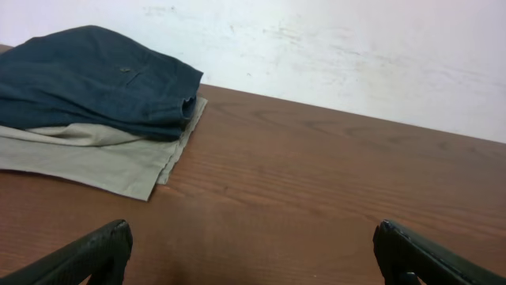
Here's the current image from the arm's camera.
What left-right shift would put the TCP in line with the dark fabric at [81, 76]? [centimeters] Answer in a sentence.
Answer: Centering the tool tip on the dark fabric at [81, 76] calls for a sideways translation of 22.2 cm left.
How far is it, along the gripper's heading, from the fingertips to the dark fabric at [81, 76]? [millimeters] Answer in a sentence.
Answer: Depth-wise, along the approach, the dark fabric at [81, 76] lies in front of the fingers by 259 mm.
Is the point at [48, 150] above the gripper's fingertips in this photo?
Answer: Yes.
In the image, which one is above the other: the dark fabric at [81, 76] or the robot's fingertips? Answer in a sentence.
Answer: In the image, the dark fabric at [81, 76] is above the robot's fingertips.
